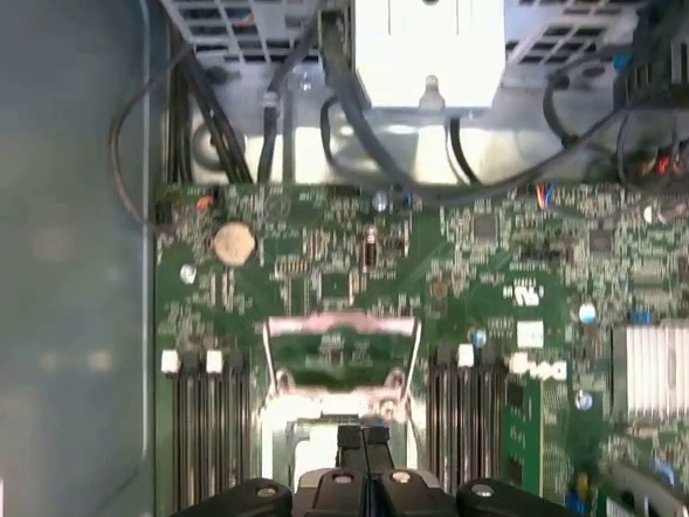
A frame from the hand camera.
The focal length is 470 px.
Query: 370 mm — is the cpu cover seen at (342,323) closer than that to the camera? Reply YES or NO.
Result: YES.
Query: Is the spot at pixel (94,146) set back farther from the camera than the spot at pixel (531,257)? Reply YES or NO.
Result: NO.
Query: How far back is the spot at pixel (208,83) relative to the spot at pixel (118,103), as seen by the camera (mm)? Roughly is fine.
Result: 42
